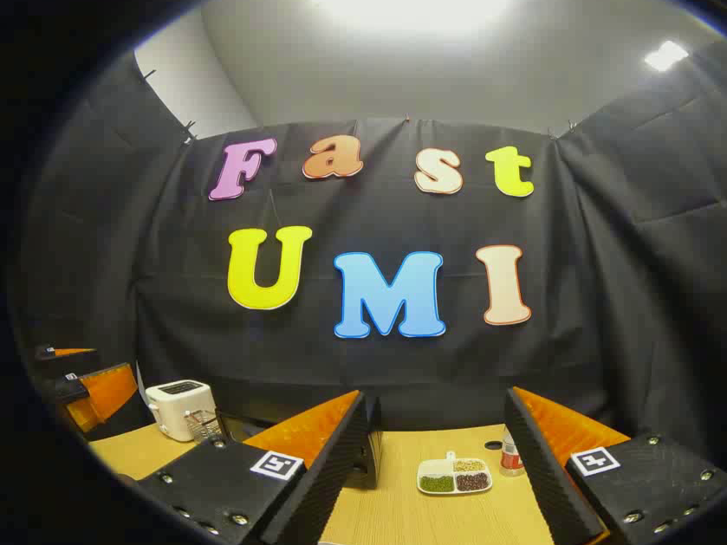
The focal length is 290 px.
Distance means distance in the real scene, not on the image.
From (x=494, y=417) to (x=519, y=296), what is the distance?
45.6cm

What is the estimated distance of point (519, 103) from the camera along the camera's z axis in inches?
46.62

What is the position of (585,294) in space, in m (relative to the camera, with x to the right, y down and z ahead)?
(0.760, 0.085, 0.740)

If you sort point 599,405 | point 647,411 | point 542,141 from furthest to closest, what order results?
1. point 542,141
2. point 599,405
3. point 647,411

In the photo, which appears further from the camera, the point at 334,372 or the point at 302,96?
the point at 302,96

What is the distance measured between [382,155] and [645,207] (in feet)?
3.191

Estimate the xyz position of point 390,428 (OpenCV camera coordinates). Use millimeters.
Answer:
(53, 544, 737)

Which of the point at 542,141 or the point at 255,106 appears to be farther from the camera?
the point at 255,106

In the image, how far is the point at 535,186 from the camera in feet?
2.938

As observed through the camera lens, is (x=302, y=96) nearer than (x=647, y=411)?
No

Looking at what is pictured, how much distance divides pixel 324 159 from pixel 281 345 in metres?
0.775

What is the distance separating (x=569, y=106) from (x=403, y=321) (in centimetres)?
165.4

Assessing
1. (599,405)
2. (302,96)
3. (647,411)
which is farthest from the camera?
(302,96)

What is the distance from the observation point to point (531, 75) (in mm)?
1051

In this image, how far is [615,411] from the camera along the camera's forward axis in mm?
518

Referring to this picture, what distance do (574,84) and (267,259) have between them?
1.902m

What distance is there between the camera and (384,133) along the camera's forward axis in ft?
3.348

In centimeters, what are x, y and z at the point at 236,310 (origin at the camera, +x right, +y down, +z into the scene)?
(-46.5, 14.6, 92.0)

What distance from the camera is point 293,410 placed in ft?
2.659

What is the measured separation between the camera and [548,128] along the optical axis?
3.414ft

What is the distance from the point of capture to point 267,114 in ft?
7.059

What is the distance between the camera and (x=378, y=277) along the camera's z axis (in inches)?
34.01

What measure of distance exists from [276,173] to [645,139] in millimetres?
1410
